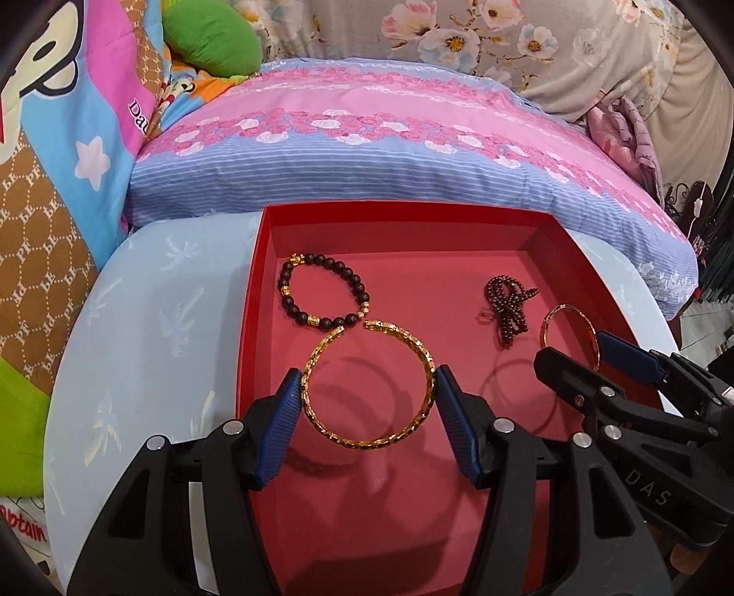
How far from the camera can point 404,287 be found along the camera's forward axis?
0.201 meters

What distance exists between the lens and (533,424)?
0.144 meters

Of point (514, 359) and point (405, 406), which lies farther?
point (514, 359)

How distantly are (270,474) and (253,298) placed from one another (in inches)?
3.48

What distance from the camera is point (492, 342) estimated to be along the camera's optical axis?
0.179 metres

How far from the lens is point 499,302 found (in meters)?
0.191

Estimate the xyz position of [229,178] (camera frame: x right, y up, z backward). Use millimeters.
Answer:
(-147, 127, -255)

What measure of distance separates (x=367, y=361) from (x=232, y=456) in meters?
0.109

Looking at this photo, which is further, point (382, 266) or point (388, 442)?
point (382, 266)

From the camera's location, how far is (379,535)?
0.338ft

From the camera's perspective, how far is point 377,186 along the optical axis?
281mm

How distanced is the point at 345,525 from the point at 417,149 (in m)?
0.336

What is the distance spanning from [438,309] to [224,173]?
25.4cm

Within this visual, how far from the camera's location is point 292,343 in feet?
0.546

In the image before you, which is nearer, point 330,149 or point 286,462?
point 286,462

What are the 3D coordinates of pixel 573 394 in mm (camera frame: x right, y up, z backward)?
(91, -43, -94)

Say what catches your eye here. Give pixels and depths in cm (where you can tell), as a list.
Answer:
- red tray (399, 229): 20.4 cm
- open-ended gold cuff bangle (415, 342)
- black bead bracelet (353, 286)

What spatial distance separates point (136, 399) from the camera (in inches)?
5.06
